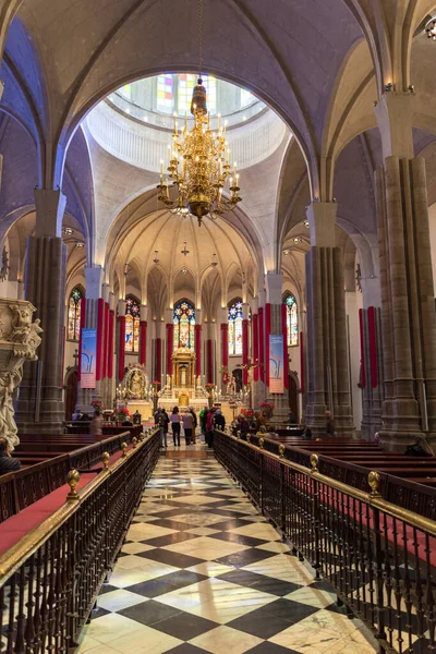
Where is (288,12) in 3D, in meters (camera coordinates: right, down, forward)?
(1.68, -7.53, 12.16)

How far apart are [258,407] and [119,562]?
18.3 meters

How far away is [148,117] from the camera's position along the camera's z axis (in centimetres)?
2303

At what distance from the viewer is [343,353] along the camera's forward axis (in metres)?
13.4

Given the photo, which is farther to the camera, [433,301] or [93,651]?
[433,301]

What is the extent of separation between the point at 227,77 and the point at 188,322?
22.6m

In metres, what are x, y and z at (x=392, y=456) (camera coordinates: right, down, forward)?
(2.16, 1.60, 6.28)

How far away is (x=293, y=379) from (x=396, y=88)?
23932mm

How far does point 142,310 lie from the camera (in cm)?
3089

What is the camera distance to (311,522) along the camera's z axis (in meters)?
4.11

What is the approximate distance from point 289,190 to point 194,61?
730cm

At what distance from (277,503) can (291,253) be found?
25.2 metres

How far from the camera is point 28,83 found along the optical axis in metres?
12.5

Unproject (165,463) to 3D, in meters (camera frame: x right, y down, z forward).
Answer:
(-1.23, 3.19, 11.86)

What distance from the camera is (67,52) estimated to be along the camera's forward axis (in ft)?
40.2

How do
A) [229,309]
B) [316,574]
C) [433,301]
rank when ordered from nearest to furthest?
[316,574] < [433,301] < [229,309]

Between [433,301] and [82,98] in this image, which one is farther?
[82,98]

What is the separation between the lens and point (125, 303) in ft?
107

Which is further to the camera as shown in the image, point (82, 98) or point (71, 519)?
point (82, 98)

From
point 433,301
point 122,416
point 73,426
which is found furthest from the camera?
point 122,416

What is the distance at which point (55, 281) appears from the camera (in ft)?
41.7

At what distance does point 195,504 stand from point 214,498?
20.9 inches

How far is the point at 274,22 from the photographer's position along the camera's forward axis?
41.4 ft
